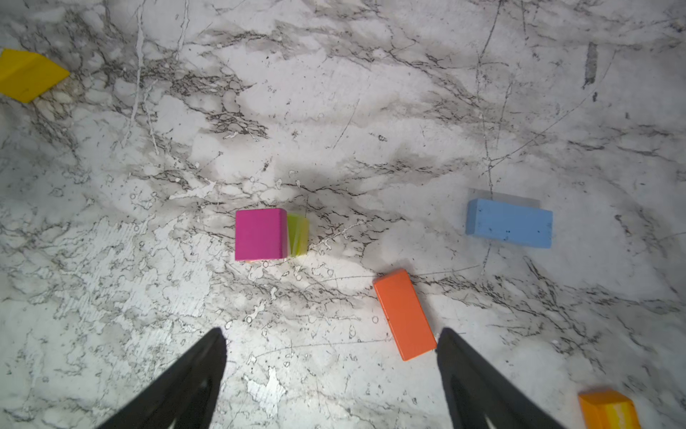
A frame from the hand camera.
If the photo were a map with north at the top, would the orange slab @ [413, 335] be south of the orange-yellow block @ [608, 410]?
no
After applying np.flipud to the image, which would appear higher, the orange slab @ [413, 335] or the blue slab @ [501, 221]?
the orange slab
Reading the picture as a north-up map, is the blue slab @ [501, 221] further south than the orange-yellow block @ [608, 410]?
no
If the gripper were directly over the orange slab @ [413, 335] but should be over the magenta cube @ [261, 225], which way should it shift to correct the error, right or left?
left
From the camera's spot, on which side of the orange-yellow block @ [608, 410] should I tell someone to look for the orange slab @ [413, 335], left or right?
left
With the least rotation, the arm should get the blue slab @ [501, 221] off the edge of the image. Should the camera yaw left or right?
left
